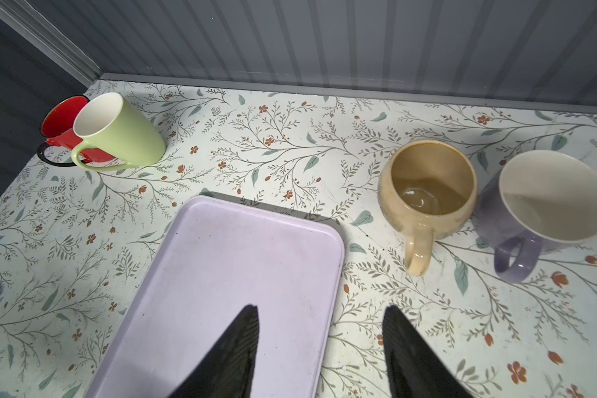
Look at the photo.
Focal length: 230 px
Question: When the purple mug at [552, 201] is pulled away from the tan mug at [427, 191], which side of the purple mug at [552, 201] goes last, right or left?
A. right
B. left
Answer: B

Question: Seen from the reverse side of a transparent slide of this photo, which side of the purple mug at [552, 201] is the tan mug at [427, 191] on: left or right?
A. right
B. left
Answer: A

